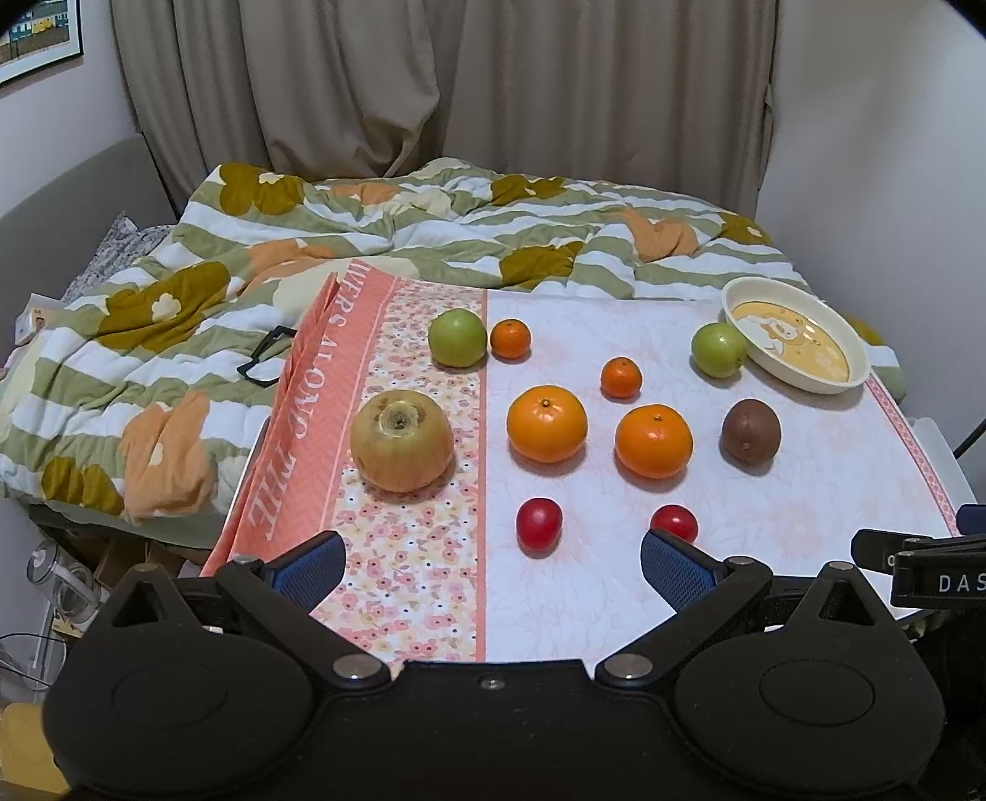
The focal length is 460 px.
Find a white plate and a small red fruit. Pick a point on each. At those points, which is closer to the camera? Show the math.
White plate: pixel (741, 290), depth ≈ 48.1 cm
Small red fruit: pixel (539, 516), depth ≈ 28.8 cm
Compare the depths: 28.8 < 48.1
Closer: small red fruit
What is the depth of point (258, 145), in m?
1.150
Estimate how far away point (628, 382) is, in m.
0.375
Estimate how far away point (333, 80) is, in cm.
102.5
